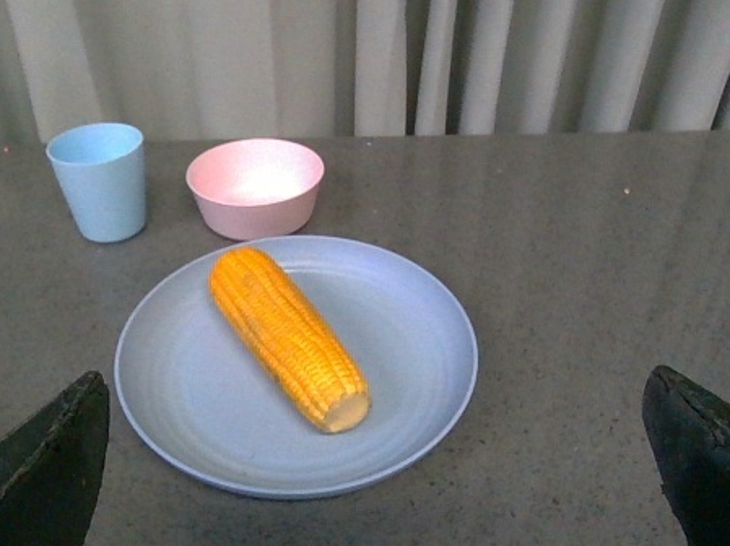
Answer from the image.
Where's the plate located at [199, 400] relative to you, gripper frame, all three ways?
3.3in to the left, 8.4in down and 8.6in forward from the fingertips.
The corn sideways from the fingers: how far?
My estimate is 1.7in to the left.
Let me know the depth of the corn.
Looks like 15.9in.
